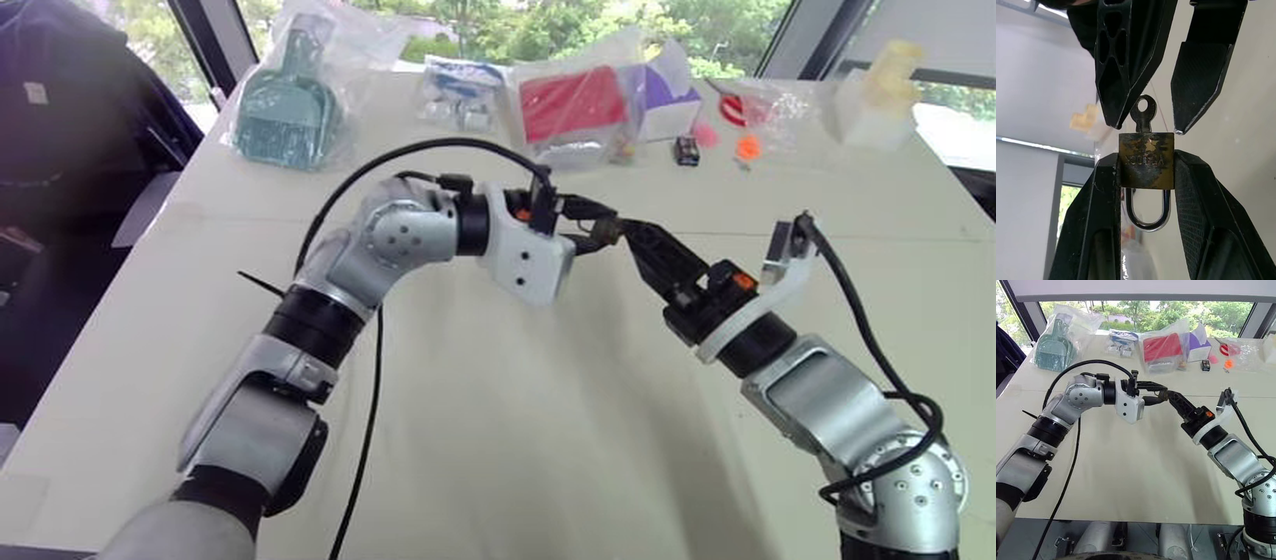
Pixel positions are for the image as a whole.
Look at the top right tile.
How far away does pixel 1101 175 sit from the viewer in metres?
0.075

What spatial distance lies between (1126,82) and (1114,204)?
0.046 metres

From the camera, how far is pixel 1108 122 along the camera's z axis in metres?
0.104

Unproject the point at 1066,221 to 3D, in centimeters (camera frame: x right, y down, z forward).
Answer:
(-1.9, 2.2, 6.1)

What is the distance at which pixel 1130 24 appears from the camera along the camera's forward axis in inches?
2.93

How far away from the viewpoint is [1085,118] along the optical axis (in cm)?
66.8

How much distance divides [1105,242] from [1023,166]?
93.0 cm

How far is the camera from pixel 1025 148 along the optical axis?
3.041ft

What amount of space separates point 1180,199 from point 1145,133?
29 millimetres

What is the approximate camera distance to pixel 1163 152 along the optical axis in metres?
0.093

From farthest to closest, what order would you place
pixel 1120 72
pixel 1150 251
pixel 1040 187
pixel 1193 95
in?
1. pixel 1040 187
2. pixel 1150 251
3. pixel 1193 95
4. pixel 1120 72

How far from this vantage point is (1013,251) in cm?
69.0

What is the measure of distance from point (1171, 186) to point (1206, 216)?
0.033 metres

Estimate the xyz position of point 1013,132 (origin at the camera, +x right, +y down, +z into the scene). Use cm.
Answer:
(-51.7, -3.1, 94.2)

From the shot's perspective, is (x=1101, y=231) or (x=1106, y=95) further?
(x=1106, y=95)

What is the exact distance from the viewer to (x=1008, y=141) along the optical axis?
3.007 ft

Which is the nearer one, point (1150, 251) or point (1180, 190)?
point (1180, 190)

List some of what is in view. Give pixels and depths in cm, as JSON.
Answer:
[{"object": "brass padlock", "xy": [1145, 159], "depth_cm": 9.5}, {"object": "key", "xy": [1142, 113], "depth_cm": 9.9}]
